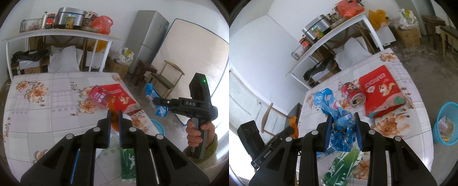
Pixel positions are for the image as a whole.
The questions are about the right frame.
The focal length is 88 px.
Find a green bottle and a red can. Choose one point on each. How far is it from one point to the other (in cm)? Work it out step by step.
Green bottle: at (343, 164), depth ≈ 15.9 cm
Red can: at (355, 94), depth ≈ 27.6 cm
Gap in the image plane ≈ 16.9 cm
Depth gap = 27.6 − 15.9 = 11.7 cm
Straight-line distance = √(gap in the image plane² + depth gap²) = √(16.9² + 11.7²) = 20.6 cm
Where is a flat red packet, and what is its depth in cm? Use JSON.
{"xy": [380, 91], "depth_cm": 28.4}
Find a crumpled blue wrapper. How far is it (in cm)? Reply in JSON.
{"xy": [340, 133], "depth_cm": 10.2}
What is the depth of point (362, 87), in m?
0.356
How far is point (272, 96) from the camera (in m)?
1.173
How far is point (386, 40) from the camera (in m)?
1.101
